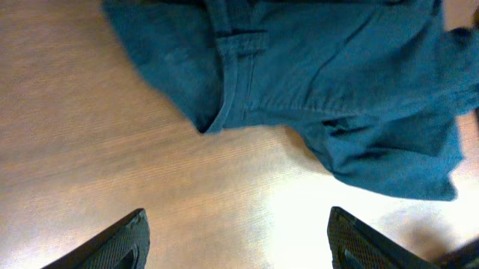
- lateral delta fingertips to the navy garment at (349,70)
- 3.9 inches to the right.
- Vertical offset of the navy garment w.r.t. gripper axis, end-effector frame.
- 1.1 inches up.
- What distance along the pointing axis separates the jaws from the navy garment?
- 5.9 inches.
